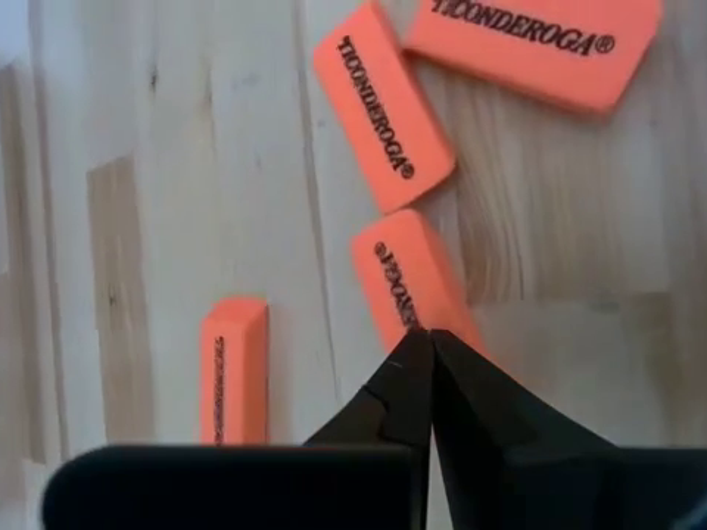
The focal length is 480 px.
### Pixel (x=243, y=280) — depth? Tell me briefly.
The depth of pixel (x=243, y=280) is 16.4 centimeters.

### Pixel (x=520, y=324) — depth? Tell me briefly.
The depth of pixel (x=520, y=324) is 11.0 centimeters.

### Pixel (x=399, y=81) — depth? Tell me briefly.
The depth of pixel (x=399, y=81) is 11.7 centimeters.

### Pixel (x=0, y=437) — depth? Tell me briefly.
The depth of pixel (x=0, y=437) is 28.6 centimeters.

